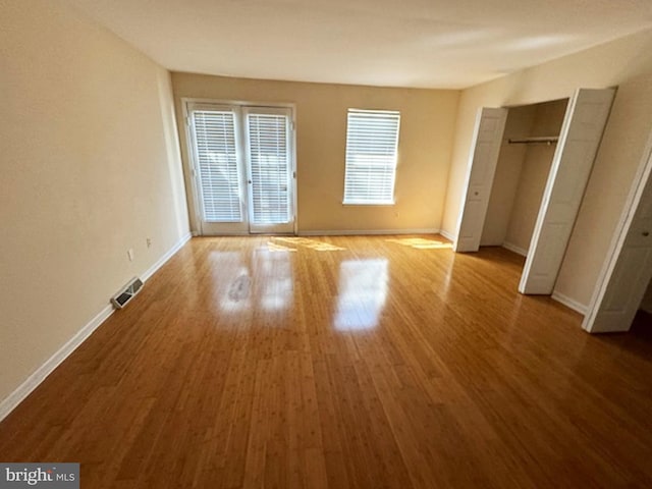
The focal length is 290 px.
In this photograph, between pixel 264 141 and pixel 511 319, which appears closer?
pixel 511 319

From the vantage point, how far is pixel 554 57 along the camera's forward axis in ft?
10.9

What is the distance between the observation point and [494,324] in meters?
2.81

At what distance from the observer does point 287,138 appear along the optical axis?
16.4ft

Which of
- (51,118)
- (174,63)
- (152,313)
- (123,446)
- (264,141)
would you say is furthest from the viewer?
(264,141)

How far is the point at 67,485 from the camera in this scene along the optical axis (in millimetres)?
1396

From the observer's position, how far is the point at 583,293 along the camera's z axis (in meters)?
3.06

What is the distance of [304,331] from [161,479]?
1.40m

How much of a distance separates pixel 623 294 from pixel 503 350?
4.21 ft

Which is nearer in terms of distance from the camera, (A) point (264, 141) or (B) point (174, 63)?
(B) point (174, 63)

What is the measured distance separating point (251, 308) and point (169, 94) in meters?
3.66

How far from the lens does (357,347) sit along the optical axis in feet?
7.96

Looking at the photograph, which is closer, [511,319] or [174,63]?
[511,319]

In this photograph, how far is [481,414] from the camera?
183 centimetres

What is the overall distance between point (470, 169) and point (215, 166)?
4.14 metres

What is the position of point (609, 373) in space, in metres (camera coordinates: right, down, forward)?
(2.17, 0.99, 2.21)

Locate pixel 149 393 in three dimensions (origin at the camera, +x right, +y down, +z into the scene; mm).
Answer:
(-1169, 987, 1906)

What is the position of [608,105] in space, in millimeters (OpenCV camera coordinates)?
(2677, -1317, 2729)

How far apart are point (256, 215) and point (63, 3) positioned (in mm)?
3466

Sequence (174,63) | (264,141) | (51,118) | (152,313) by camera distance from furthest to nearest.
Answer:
(264,141) → (174,63) → (152,313) → (51,118)

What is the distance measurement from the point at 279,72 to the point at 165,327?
3.77 meters

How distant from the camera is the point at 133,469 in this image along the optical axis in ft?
4.77

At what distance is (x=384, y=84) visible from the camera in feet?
15.8
